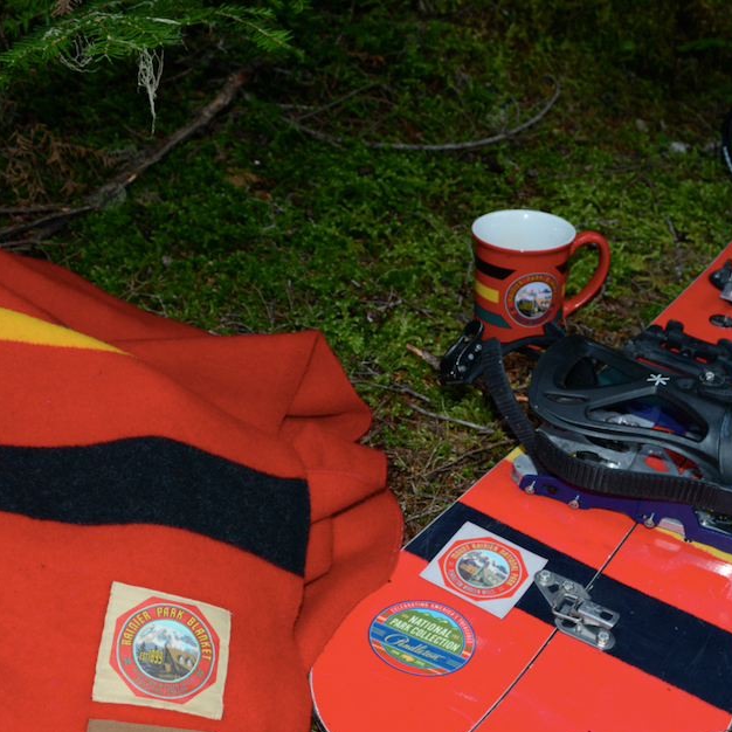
Which of these is closer to the viewer: the fallen twig located at (443, 146) or the red mug located at (529, 270)? Checking the fallen twig located at (443, 146) against the red mug located at (529, 270), the one with less depth is the red mug.
From this photo, how wide is the red mug located at (529, 270)? Give it in inches. The red mug located at (529, 270) is roughly 4.7 in across.
How much length does the fallen twig located at (443, 146) have? Give it in inches. The longest measurement of the fallen twig located at (443, 146) is around 12.2 in.
